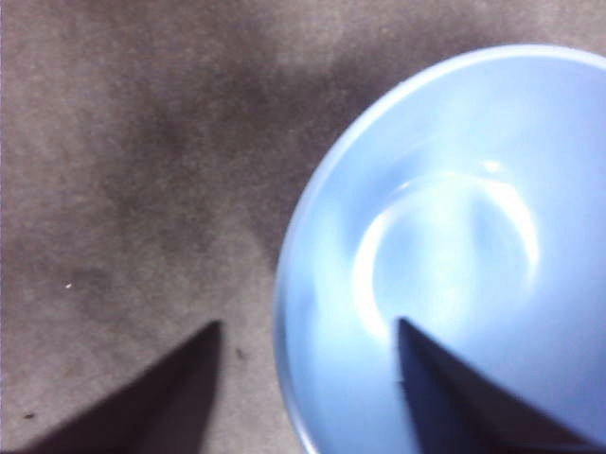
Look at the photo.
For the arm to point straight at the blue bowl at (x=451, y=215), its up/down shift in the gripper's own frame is 2.1 cm up.
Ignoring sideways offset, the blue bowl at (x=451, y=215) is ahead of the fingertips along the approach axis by 4.3 cm.
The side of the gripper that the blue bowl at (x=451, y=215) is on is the right.
